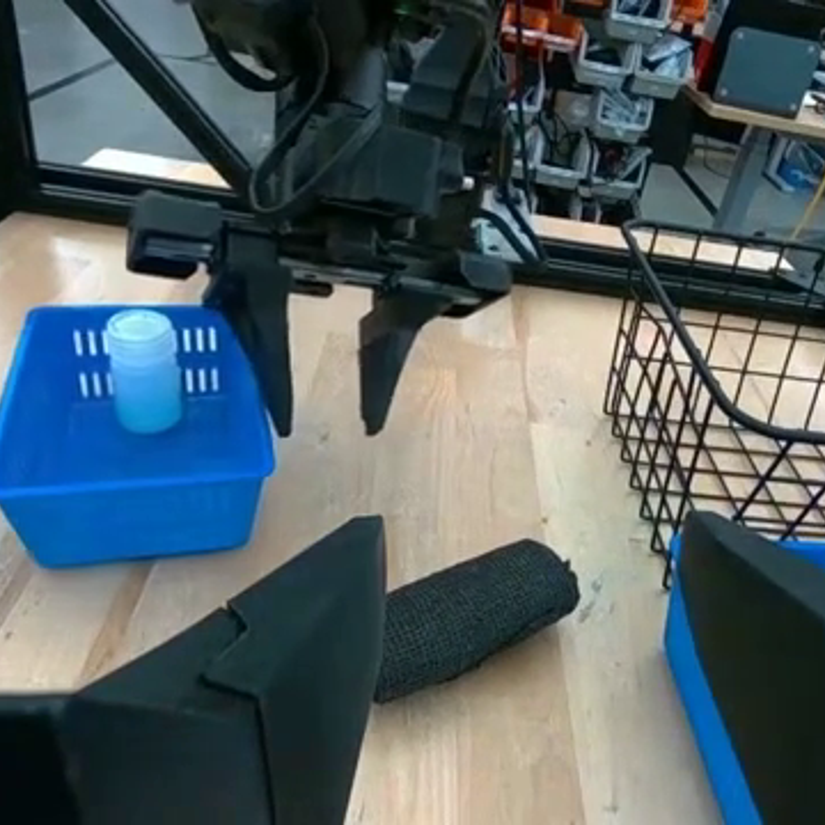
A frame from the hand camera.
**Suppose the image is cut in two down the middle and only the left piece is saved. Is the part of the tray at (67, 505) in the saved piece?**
yes

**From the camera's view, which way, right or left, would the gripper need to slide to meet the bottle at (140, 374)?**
left

